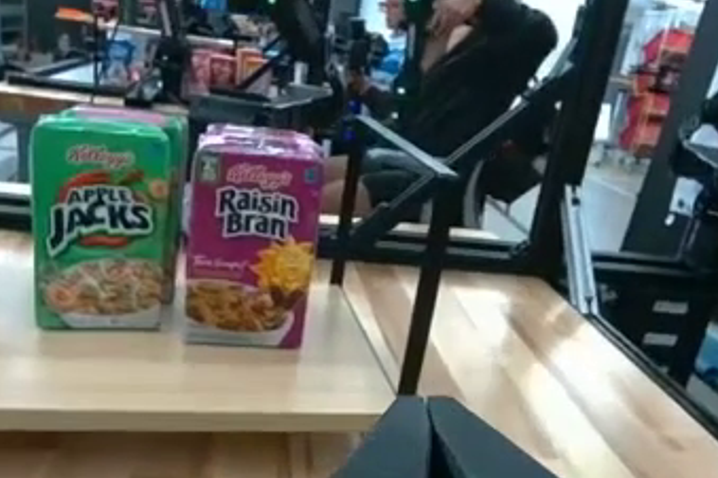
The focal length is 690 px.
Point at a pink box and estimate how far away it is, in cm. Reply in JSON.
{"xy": [259, 174], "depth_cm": 39.1}
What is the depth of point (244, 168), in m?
0.389
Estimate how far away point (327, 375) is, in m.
0.416
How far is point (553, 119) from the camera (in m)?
0.750
